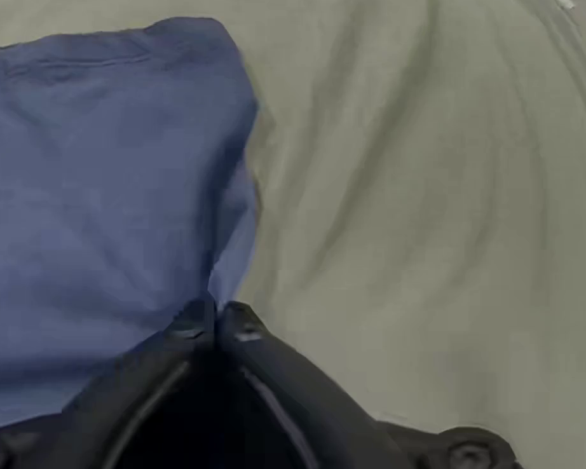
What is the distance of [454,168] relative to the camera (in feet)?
0.531

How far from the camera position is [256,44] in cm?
15.5

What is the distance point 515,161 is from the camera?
0.179 m

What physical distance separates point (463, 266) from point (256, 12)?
0.160m

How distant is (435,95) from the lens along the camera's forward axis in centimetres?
17.8

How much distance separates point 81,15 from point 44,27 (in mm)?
18

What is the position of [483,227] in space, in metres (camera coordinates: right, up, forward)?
(0.088, -0.001, 0.155)

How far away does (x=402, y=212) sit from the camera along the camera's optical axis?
0.145 m

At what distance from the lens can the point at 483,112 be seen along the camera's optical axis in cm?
18.6

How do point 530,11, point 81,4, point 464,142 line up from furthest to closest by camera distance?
1. point 530,11
2. point 464,142
3. point 81,4

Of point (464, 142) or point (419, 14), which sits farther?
point (419, 14)

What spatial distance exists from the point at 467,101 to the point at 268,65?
11.7cm

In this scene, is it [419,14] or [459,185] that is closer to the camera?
[459,185]

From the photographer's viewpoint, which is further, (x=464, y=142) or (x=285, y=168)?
(x=464, y=142)

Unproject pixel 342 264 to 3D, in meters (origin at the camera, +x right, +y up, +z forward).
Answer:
(0.018, -0.011, 0.132)

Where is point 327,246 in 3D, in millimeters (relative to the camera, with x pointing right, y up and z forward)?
(13, -4, 133)

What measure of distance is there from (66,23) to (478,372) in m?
0.224

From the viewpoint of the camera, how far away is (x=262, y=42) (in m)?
0.157

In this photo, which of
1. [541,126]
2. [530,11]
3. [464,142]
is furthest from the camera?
[530,11]

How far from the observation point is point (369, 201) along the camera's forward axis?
0.468ft

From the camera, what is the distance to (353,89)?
0.531 ft

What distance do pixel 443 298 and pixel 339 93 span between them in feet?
0.327

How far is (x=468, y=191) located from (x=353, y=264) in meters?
0.071
